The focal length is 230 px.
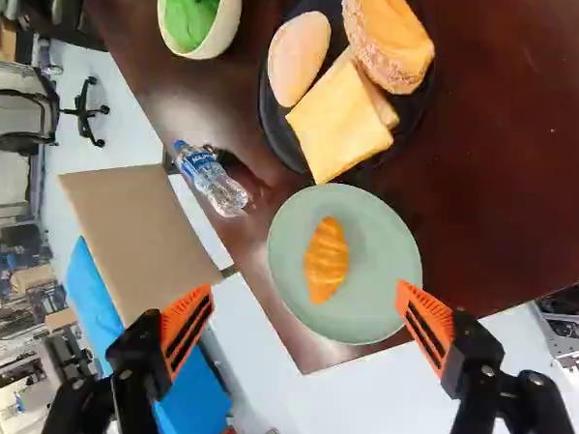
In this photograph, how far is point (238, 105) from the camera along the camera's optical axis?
44.7 centimetres

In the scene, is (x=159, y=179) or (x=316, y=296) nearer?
(x=316, y=296)

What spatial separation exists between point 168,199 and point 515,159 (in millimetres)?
839

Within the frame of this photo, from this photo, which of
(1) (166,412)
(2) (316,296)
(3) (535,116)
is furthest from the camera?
(1) (166,412)

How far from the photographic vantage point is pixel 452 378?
0.103 m

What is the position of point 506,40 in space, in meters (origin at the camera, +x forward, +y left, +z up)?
(0.226, -0.223, 0.182)

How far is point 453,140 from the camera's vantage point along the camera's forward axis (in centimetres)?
26.4

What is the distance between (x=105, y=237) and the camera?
644 millimetres

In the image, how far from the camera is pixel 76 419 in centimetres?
8.6

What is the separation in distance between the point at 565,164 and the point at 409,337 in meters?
0.273

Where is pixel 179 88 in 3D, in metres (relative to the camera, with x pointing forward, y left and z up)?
(0.531, 0.237, 0.276)

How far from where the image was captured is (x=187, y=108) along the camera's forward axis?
0.527m

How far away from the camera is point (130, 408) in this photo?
89mm

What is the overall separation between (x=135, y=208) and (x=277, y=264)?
1.728 feet

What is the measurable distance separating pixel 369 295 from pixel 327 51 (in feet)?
1.153

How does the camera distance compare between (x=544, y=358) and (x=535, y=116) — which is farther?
(x=544, y=358)

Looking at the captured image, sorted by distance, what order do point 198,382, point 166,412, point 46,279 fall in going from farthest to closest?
point 46,279 → point 198,382 → point 166,412

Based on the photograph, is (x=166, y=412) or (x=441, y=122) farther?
(x=166, y=412)

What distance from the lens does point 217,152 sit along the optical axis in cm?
49.6

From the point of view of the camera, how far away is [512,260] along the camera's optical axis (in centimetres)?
24.3

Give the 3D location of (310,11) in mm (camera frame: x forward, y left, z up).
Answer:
(332, -30, 284)

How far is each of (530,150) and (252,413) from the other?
7.580 feet

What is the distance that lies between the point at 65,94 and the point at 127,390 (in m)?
4.049
